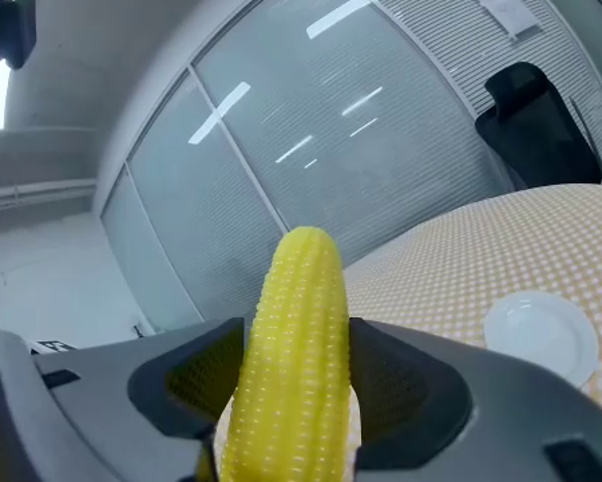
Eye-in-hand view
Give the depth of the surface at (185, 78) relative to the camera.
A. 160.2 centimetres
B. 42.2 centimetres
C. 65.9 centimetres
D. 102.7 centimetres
D
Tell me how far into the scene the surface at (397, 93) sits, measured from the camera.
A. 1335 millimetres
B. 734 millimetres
B
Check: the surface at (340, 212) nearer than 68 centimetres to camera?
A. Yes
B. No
B
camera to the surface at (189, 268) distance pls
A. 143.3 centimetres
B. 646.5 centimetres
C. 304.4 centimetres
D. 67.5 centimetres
A
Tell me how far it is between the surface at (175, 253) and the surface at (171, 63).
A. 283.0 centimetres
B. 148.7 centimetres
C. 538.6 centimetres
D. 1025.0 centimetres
B
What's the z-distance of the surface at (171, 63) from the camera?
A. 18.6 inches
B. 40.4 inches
B
